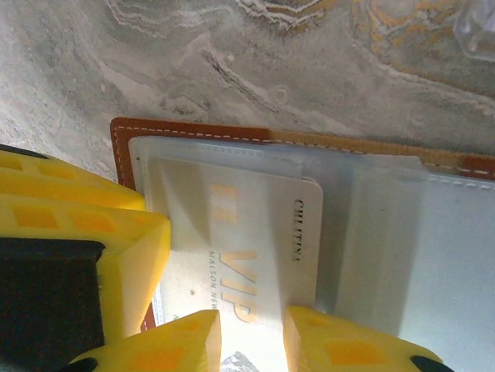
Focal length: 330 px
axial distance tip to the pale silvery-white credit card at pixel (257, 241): 7 mm
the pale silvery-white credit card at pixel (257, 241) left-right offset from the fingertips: right: 1 mm
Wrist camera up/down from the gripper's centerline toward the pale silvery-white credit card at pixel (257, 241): up
